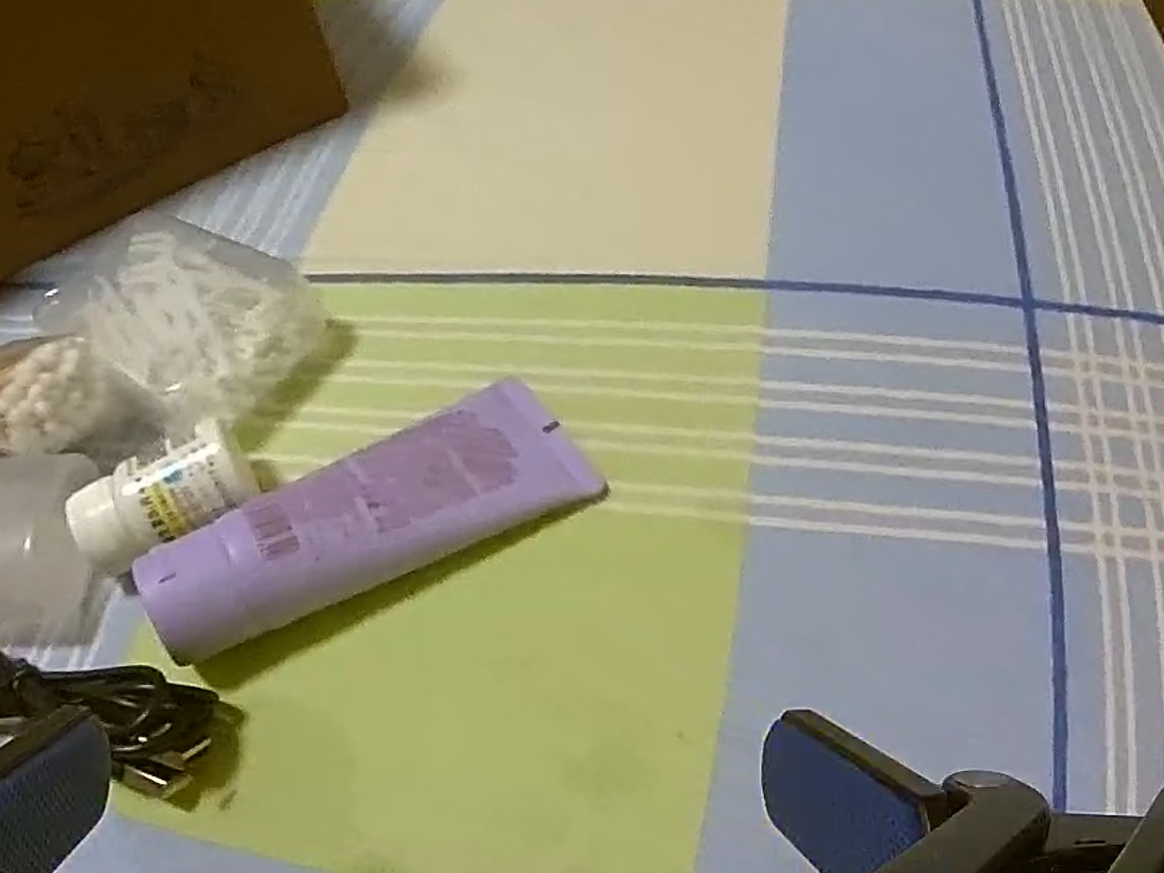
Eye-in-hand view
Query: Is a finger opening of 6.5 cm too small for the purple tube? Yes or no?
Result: no
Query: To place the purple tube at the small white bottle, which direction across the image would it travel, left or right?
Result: left
